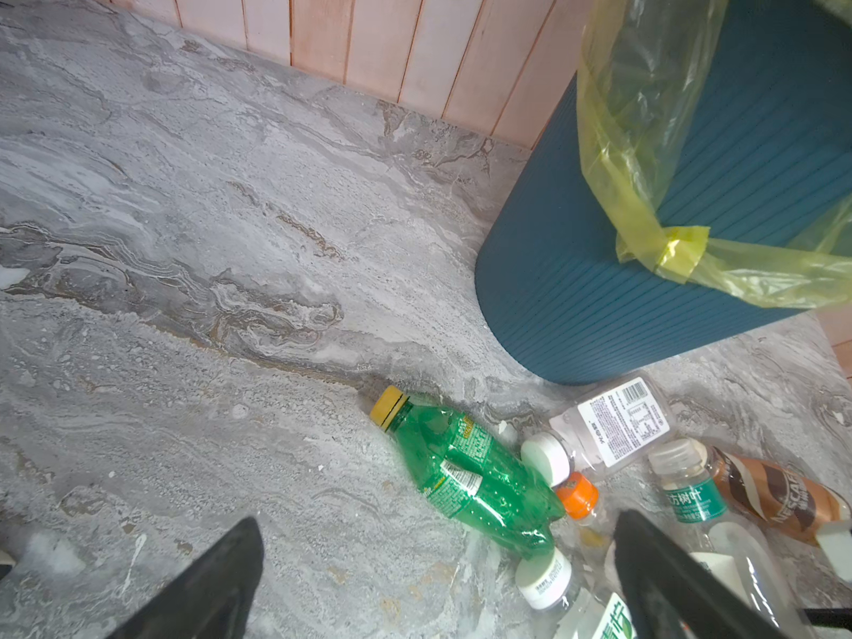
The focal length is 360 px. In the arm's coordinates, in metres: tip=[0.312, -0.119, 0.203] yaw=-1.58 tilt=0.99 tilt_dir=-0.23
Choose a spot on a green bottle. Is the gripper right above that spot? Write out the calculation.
Green bottle: at (475, 482)
Going straight down, the gripper lands at: (348, 536)
Error right in the image ~ 0.080 m
Error up in the image ~ 0.031 m
Image right, in the arm's axes = (cos(yaw), sin(yaw)) = (cos(-1.58), sin(-1.58)) = (-0.009, -1.000)
Image up, in the arm's axes = (-sin(yaw), cos(yaw)) = (1.000, -0.009)
Move = error right * image right + error up * image up = 0.080 * (-0.009, -1.000) + 0.031 * (1.000, -0.009) = (0.030, -0.080) m
Goal = tip + move = (0.312, -0.119) + (0.030, -0.080) = (0.342, -0.199) m
Length of the move = sqrt(0.030**2 + (-0.080)**2) = 0.085 m
Lined up (within 0.02 m)? 0.085 >= 0.02, so no
